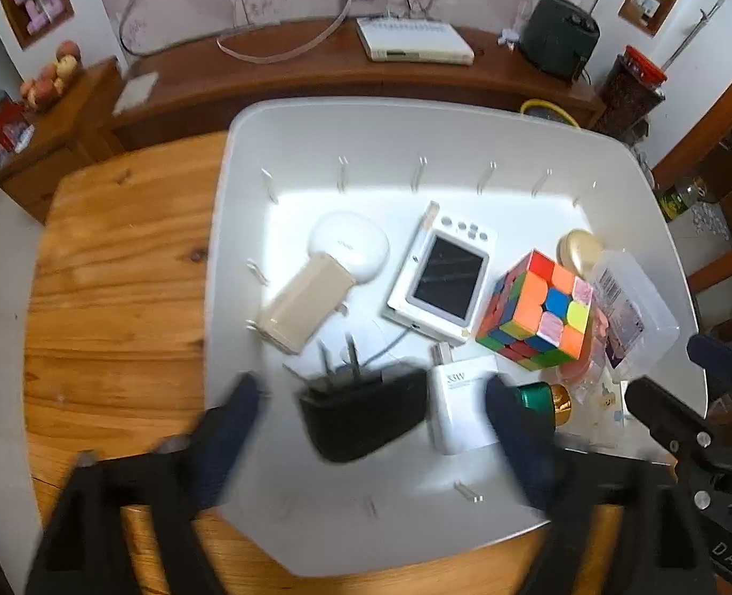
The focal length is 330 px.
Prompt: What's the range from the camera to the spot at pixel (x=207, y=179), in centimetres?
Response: It's roughly 24.0 centimetres from the lens.

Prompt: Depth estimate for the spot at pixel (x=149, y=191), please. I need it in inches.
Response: Maybe 9.2 inches.

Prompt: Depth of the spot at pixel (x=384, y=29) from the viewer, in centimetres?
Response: Close to 73.7 centimetres.

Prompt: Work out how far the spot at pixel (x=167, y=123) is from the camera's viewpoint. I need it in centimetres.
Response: Depth: 72.6 centimetres.

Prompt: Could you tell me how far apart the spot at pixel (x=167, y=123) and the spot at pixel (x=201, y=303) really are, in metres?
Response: My estimate is 0.861 metres.

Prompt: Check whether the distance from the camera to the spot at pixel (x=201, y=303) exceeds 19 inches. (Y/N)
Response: N.

